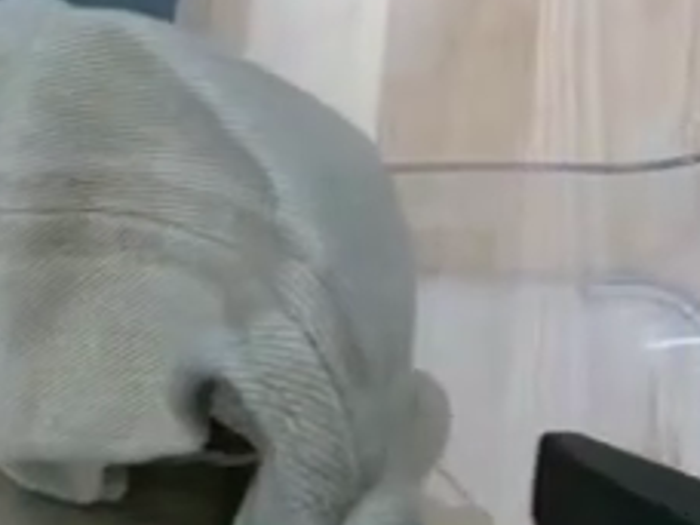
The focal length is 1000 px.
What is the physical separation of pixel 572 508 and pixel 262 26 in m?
0.266

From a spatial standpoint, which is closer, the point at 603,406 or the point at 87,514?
the point at 87,514

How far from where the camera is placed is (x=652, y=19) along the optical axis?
345 millimetres

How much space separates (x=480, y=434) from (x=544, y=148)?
92mm

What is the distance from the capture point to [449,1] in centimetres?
34.6

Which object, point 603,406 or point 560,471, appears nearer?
point 560,471

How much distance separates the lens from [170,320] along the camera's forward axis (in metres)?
0.122

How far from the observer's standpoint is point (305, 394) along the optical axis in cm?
10.3

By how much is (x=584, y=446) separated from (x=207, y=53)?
0.201 ft

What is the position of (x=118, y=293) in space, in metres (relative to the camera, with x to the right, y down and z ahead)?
(-0.030, 0.004, 0.125)

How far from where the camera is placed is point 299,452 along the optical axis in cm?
10.2

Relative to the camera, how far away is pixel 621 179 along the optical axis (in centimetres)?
33.4

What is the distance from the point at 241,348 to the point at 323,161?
2.4 cm

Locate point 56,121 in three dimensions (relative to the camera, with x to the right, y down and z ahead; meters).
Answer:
(-0.038, -0.019, 0.126)

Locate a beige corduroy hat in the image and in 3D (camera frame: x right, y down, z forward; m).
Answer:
(121, 191), at (-0.029, -0.009, 0.122)

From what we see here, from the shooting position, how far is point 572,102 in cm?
33.9

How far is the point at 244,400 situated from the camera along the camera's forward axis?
10.9cm
